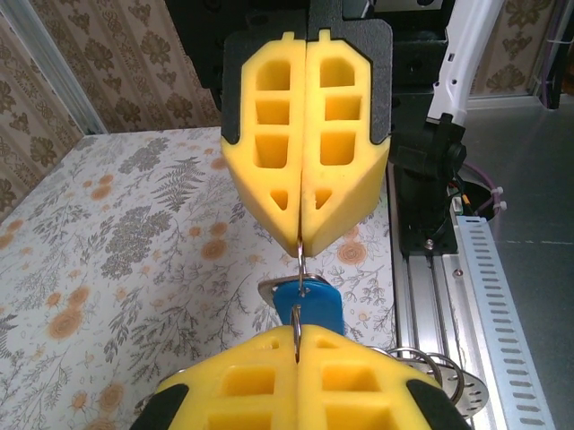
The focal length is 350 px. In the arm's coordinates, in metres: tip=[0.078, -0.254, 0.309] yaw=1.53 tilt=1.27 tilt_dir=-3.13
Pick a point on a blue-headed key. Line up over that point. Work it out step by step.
Blue-headed key: pixel (314, 303)
Spot straight below the gripper: below the picture
Gap right in the picture ~ 0.004 m
Gap up in the picture ~ 0.016 m
Picture right, in the arm's axes = (cos(yaw), sin(yaw)) = (cos(1.53), sin(1.53)) = (0.041, 0.999)
Picture up, in the arm's axes = (-sin(yaw), cos(yaw)) = (-0.999, 0.041)
Move = gap right * picture right + gap up * picture up = 0.004 * (0.041, 0.999) + 0.016 * (-0.999, 0.041) = (-0.016, 0.005) m
Goal = tip + move = (0.078, -0.254) + (-0.016, 0.005) = (0.062, -0.249) m
Length of the move = sqrt((-0.016)**2 + 0.005**2) = 0.017 m
Lined up to begin with (within 0.02 m)? 0.017 < 0.02, so yes
